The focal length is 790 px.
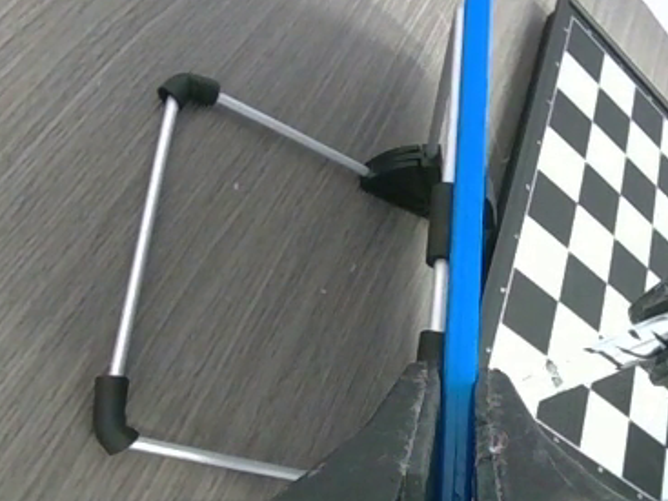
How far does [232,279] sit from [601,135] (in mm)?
287

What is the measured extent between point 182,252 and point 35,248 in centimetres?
5.3

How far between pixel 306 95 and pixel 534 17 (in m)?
0.23

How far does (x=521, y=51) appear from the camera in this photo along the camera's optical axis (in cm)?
50.4

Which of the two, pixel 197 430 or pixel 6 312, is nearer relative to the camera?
pixel 6 312

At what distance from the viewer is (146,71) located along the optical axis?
0.33 meters

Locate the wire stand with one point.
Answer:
(142, 239)

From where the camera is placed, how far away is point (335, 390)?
336 mm

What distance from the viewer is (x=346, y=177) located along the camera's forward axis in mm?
379

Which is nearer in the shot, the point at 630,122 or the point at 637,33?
the point at 630,122

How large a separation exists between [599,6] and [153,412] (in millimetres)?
478

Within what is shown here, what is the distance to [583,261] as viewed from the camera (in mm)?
440

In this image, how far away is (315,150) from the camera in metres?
0.37

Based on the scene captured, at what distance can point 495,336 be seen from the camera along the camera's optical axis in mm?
376

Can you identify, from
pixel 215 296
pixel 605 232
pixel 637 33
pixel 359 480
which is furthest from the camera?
pixel 637 33

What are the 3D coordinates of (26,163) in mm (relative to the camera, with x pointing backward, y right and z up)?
(-295, -105, 30)

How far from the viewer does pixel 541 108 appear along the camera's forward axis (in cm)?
46.6

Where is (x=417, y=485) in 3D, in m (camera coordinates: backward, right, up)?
(-0.089, 0.010, -0.027)
